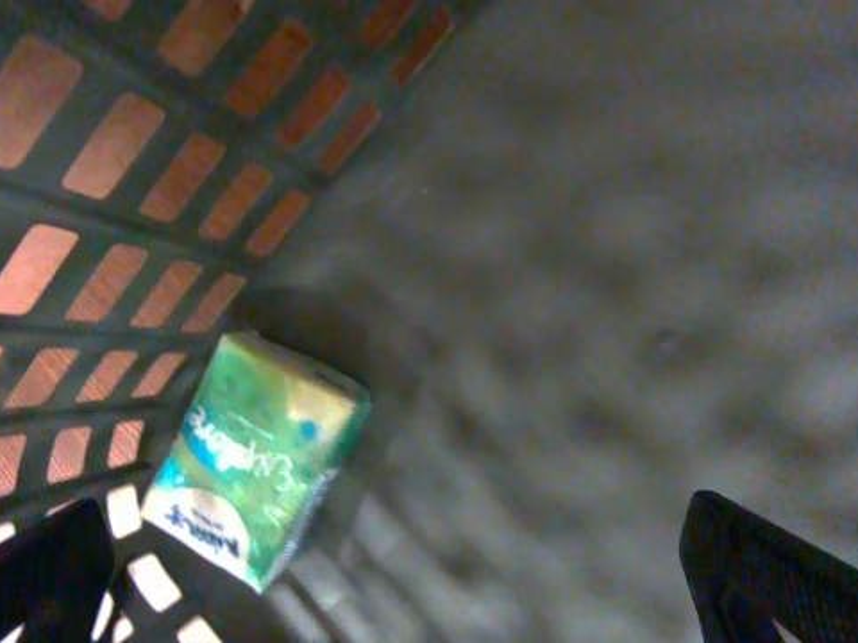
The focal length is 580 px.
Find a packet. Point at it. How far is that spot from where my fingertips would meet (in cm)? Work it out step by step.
Where the fingertips would meet: pixel (395, 528), depth ≈ 9.5 cm
Packet: pixel (277, 411), depth ≈ 18.8 cm
Forward = object depth - fingertip depth = 18.8 - 9.5 = 9.3 cm
Right of the fingertips ≈ -3.9 cm
Down from the fingertips ≈ -0.5 cm
Total distance = √(forward² + right² + down²) = √(9.3² + (-3.9)² + (-0.5)²) = 10.1 cm
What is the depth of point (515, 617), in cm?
19.3
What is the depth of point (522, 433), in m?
0.194
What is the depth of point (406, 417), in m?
0.204
